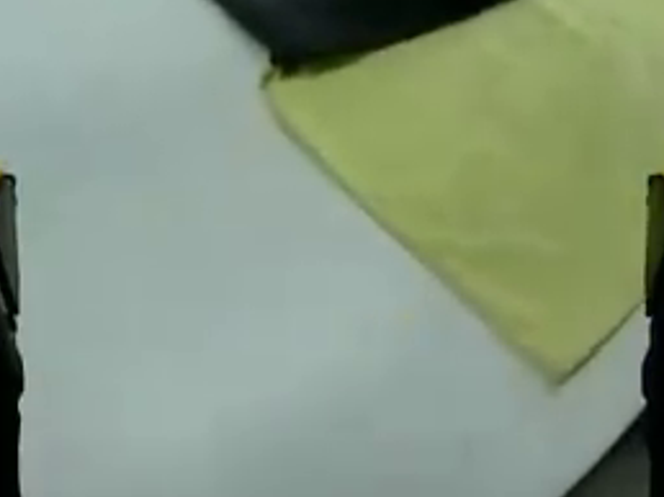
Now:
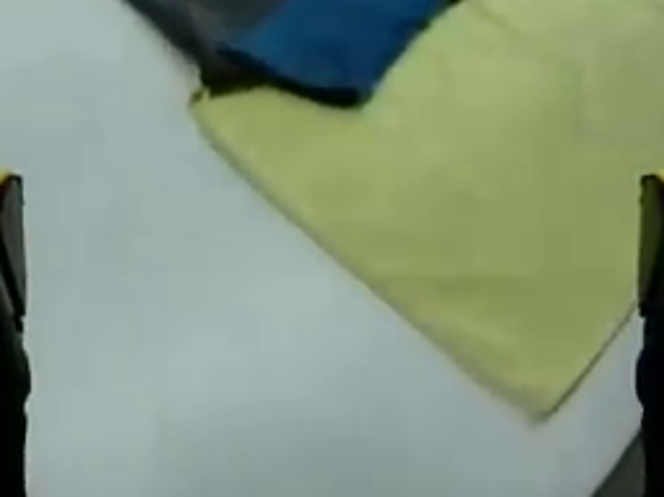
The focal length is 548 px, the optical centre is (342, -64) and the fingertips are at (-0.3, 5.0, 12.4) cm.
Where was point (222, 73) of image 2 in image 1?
[292, 57]
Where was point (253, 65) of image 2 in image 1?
[320, 51]
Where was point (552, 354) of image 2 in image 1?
[572, 324]
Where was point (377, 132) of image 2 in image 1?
[430, 116]
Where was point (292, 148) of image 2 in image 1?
[351, 128]
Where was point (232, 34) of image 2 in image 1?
[302, 22]
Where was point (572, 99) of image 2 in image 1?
[616, 93]
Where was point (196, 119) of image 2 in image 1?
[266, 99]
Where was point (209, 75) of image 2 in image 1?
[279, 59]
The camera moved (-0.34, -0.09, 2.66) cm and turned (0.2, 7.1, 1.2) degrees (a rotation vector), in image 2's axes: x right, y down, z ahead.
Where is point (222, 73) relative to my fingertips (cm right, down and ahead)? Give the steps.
Match in image 1: (292, 57)
Lens distortion: too large to triangulate
Depth by eye ≈ 30.0 cm
Right of the camera ≈ -6.8 cm
Down from the camera ≈ 7.8 cm
From the fingertips = (right, down, depth) - fingertips = (-6.8, 7.8, 30.0) - (-0.3, 5.0, 12.4) = (-6.5, 2.8, 17.6) cm
Between the fingers? no
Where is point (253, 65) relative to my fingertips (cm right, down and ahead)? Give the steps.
Match in image 1: (320, 51)
Lens distortion: small
Corrected for the turn = (320, 51) rotated by (-0.2, -7.1, -1.2) degrees = (254, 56)
Parallax in y = 56 - 65 = -9 px, too small to triangulate
Depth by eye ≈ 30.9 cm
Right of the camera ≈ -5.2 cm
Down from the camera ≈ 7.5 cm
From the fingertips = (right, down, depth) - fingertips = (-5.2, 7.5, 30.9) - (-0.3, 5.0, 12.4) = (-4.9, 2.5, 18.5) cm
Between the fingers? no
